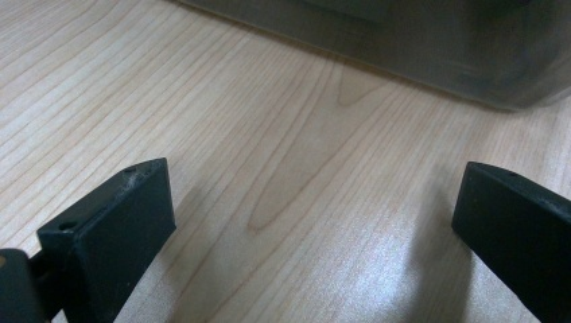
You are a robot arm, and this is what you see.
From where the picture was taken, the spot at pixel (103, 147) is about 10.8 centimeters away.
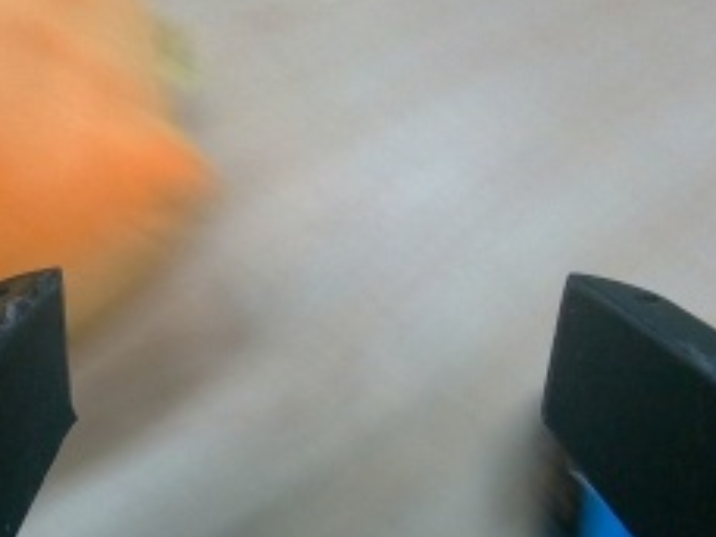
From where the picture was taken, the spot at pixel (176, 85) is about 24.1 centimeters away.
